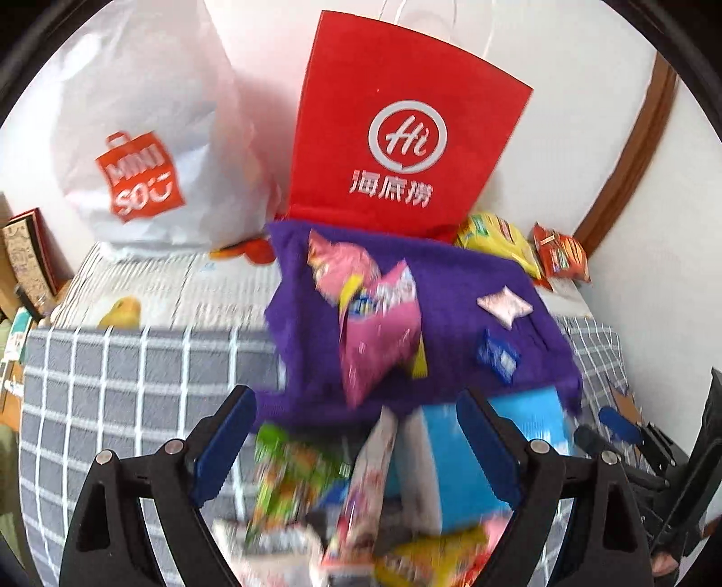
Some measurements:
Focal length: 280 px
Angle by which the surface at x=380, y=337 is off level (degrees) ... 40
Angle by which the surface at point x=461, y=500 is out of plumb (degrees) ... 82
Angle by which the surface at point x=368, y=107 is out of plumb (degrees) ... 3
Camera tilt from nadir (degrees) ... 46
